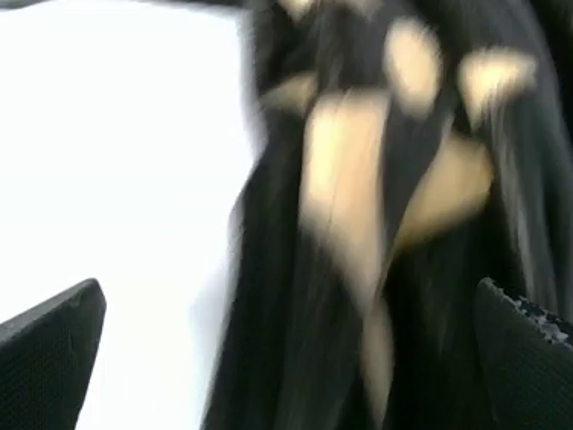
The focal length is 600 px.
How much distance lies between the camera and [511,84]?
14.8 cm

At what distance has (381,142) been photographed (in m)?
0.146

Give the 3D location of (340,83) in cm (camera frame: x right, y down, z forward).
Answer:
(1.3, -3.3, 14.8)

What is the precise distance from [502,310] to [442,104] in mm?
56

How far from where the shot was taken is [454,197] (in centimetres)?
15.3

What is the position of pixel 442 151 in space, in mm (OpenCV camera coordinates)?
(40, -16, 153)

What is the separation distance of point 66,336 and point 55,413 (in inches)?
0.61

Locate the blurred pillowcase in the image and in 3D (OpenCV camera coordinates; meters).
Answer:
(454, 144), at (0.044, -0.018, 0.154)

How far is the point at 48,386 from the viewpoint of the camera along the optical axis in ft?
0.384

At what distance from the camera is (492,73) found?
15.0 cm

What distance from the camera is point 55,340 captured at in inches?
4.73

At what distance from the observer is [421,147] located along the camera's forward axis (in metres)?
0.151

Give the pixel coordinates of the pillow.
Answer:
(12, 144)

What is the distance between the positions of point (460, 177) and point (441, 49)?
36 millimetres

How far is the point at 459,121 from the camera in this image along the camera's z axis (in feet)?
0.507

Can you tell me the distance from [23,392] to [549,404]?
0.306ft
